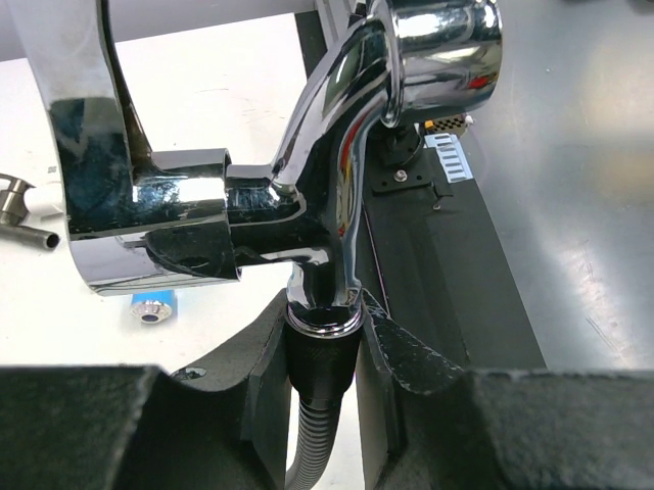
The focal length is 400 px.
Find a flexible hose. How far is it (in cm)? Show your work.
Location: (319, 415)
Edge pixels: (297, 442), (331, 448)
Span in the image = sqrt((331 - 297)**2 + (448 - 442)**2) = 35 px
Real span ~ 1.2 cm
Distance = focal length * real span / span in the image = 400 * 1.2 / 35 = 13.7 cm
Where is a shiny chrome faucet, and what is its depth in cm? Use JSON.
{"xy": [167, 219], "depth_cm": 7.6}
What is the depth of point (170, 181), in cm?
7.8
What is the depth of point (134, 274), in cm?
7.9
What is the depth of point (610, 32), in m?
0.546
